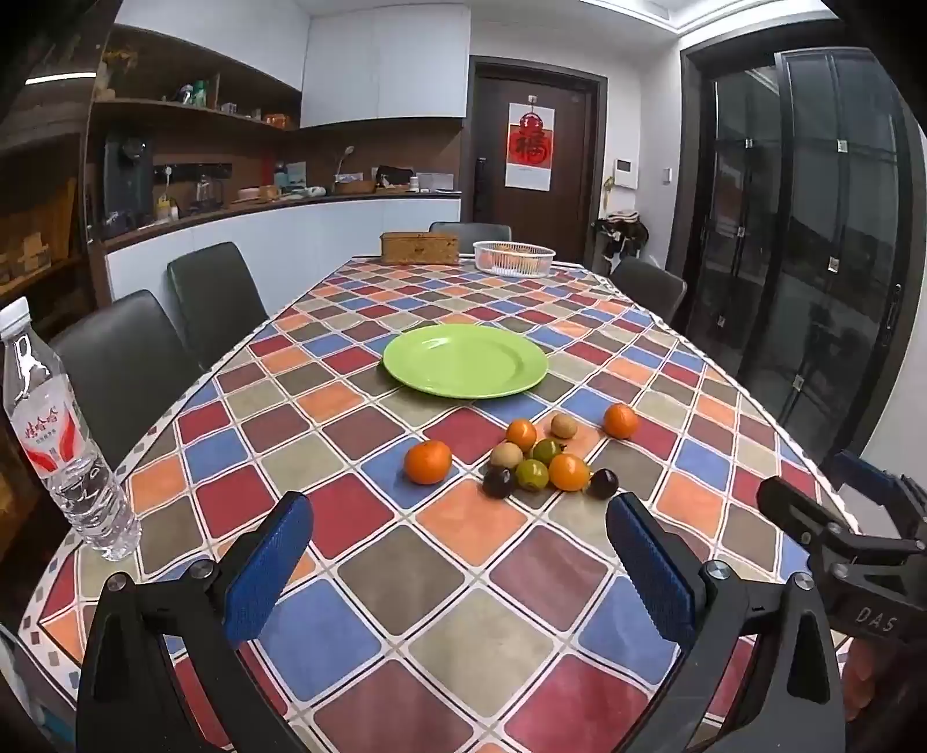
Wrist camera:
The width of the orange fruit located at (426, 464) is 3.9 cm.
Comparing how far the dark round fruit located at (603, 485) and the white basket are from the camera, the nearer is the dark round fruit.
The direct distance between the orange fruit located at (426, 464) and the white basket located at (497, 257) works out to 86.1 cm.
